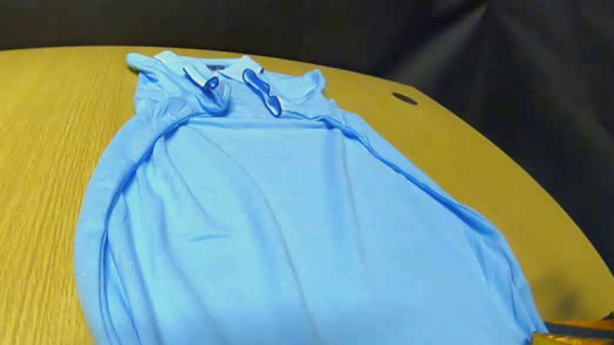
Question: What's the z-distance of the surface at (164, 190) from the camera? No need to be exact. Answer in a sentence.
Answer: The camera is 23 centimetres from the surface at (164, 190).

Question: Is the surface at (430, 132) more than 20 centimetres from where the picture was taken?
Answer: yep

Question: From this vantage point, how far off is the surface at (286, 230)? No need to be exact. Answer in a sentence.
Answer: The camera is 24 centimetres from the surface at (286, 230).

